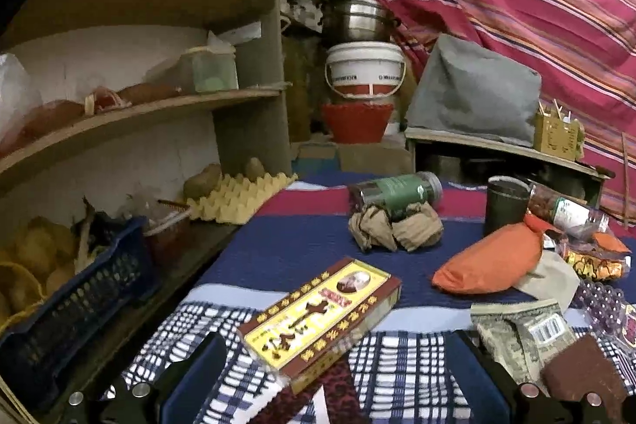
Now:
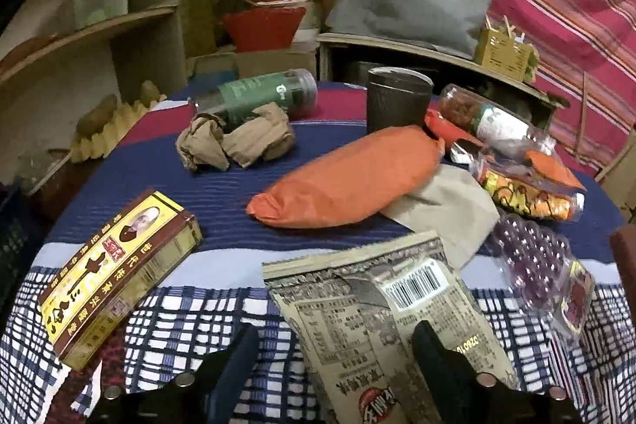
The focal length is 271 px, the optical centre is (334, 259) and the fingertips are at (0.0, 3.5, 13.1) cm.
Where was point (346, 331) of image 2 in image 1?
[511, 351]
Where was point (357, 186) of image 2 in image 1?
[499, 267]
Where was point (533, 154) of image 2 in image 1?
[596, 235]
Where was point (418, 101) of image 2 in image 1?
[522, 204]
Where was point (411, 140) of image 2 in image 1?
[523, 234]
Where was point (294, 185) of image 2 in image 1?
[458, 265]
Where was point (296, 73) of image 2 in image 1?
[425, 176]
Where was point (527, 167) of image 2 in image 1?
[592, 245]
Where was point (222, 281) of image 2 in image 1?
[427, 327]
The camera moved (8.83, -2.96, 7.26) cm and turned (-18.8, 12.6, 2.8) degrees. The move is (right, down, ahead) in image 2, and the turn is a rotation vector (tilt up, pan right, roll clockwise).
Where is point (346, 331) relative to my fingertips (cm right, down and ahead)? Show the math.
Same point in image 1: (511, 351)
Lens distortion: too large to triangulate
Depth ≈ 11.1 cm
Right of the camera = (x - centre x) × depth / focal length = (346 - 334) × 11.1 / 271 = 0.5 cm
Down from the camera = (y - centre y) × depth / focal length = (331 - 259) × 11.1 / 271 = 2.9 cm
Offset = (right, down, depth) - fingertips = (0.5, 2.9, 11.1) - (0.0, 3.5, 13.1) = (0.5, -0.6, -2.0) cm
If I closed now, would that point be between the fingertips? yes
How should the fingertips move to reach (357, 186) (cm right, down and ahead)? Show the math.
Same point in image 1: (499, 267)
Lens distortion: too large to triangulate
Depth ≈ 16.5 cm
Right of the camera ≈ 1.4 cm
Down from the camera ≈ -4.6 cm
Offset = (right, down, depth) - fingertips = (1.4, -4.6, 16.5) - (0.0, 3.5, 13.1) = (1.4, -8.1, 3.4) cm
If I closed now, would that point be between the fingertips? no
